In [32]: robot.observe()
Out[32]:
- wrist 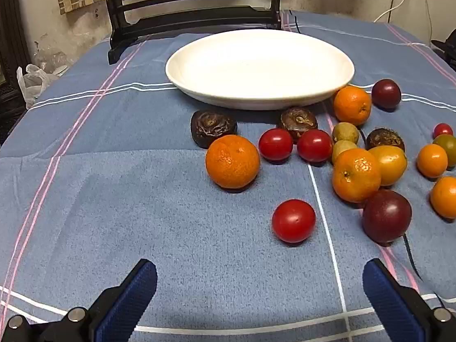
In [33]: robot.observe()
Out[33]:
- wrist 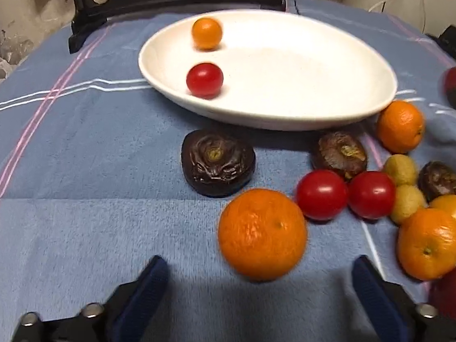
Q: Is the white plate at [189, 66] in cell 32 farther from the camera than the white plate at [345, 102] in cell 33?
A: Yes
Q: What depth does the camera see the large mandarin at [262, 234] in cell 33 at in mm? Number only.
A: 106
